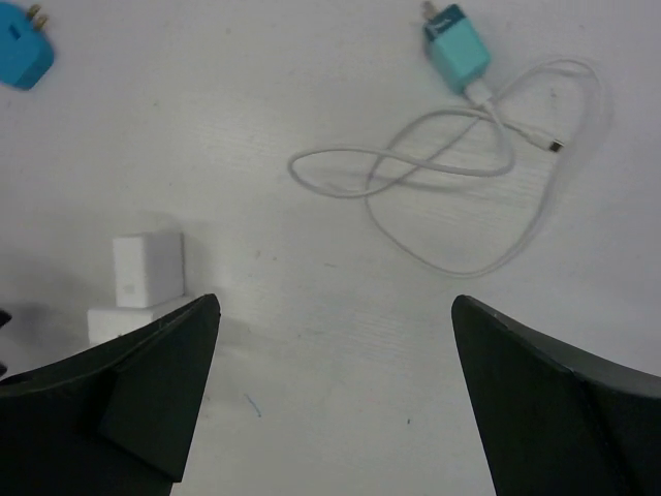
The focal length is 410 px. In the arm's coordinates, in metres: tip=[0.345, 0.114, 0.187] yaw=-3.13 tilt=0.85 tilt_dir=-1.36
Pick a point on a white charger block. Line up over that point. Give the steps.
White charger block: at (148, 257)
Where the gripper would land: (386, 267)
Offset right in the picture ≈ -0.179 m
Offset up in the picture ≈ 0.007 m
Picture right, in the arm's axes = (cos(yaw), sin(yaw)) = (cos(-3.13), sin(-3.13)) = (-1.000, -0.012)
Picture up, in the arm's axes = (-sin(yaw), cos(yaw)) = (0.012, -1.000)
Move = offset right × picture right + offset up × picture up = -0.179 × (-1.000, -0.012) + 0.007 × (0.012, -1.000) = (0.179, -0.005) m
Goal = tip + move = (0.345, 0.114) + (0.179, -0.005) = (0.524, 0.109) m
Distance to move = √(0.179² + (-0.005)²) = 0.179 m
Already lined up (within 0.02 m)? 0.179 ≥ 0.02, so no
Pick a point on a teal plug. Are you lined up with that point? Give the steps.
Teal plug: at (460, 56)
Where the gripper would land: (386, 267)
Offset right in the picture ≈ 0.052 m
Offset up in the picture ≈ 0.141 m
Picture right, in the arm's axes = (cos(yaw), sin(yaw)) = (cos(-3.13), sin(-3.13)) = (-1.000, -0.012)
Picture up, in the arm's axes = (-sin(yaw), cos(yaw)) = (0.012, -1.000)
Move = offset right × picture right + offset up × picture up = 0.052 × (-1.000, -0.012) + 0.141 × (0.012, -1.000) = (-0.050, -0.142) m
Goal = tip + move = (0.345, 0.114) + (-0.050, -0.142) = (0.295, -0.028) m
Distance to move = √((-0.050)² + (-0.142)²) = 0.151 m
Lined up (within 0.02 m)? 0.151 ≥ 0.02, so no
